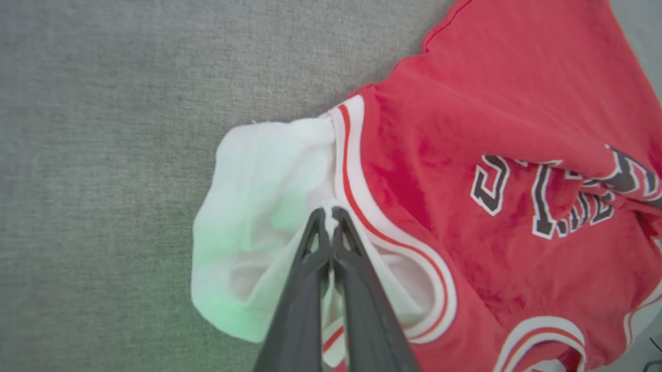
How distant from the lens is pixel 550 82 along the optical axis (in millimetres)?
183

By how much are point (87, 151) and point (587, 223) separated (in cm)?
28.8

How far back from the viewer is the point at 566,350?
6.88 inches

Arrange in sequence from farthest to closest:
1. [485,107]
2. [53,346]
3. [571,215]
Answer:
1. [571,215]
2. [485,107]
3. [53,346]

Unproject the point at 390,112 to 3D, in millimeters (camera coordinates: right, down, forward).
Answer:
(29, -36, 131)

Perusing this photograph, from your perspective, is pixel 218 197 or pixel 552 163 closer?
pixel 218 197

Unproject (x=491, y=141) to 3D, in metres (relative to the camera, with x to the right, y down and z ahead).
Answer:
(0.089, -0.024, 0.146)

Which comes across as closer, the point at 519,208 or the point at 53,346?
the point at 53,346

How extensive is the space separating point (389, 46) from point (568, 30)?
17.2 centimetres

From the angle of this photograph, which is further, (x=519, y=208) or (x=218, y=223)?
(x=519, y=208)

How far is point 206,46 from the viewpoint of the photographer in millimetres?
114

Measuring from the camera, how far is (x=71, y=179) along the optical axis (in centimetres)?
9.8

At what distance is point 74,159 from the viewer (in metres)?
0.10

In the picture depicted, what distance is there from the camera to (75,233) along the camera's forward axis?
98 mm

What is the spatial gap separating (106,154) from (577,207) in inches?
10.48

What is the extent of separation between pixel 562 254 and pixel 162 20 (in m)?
0.26

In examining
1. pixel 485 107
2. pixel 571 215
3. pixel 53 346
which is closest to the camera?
pixel 53 346

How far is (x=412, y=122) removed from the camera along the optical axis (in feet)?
0.43

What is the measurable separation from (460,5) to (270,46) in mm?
118

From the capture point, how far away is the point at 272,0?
124 millimetres

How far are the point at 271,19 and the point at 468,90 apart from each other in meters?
0.11

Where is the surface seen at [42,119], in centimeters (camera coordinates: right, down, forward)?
(-11.1, -2.5, 9.6)

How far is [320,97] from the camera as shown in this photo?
12.4 centimetres
